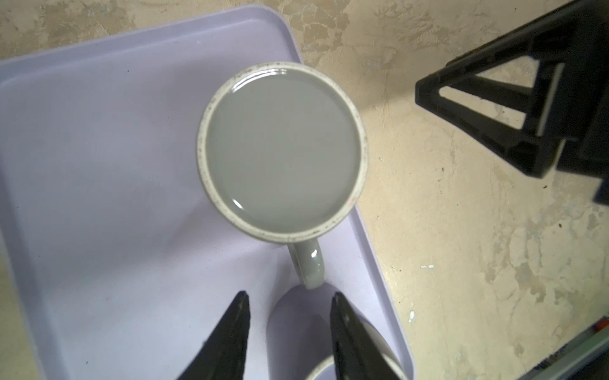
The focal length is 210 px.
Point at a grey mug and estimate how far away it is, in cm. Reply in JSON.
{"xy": [281, 151], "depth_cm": 9.5}
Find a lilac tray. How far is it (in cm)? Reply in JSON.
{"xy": [98, 165], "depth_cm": 18.1}
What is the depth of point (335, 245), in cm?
20.7
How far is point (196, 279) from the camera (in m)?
0.185
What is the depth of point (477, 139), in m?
0.121
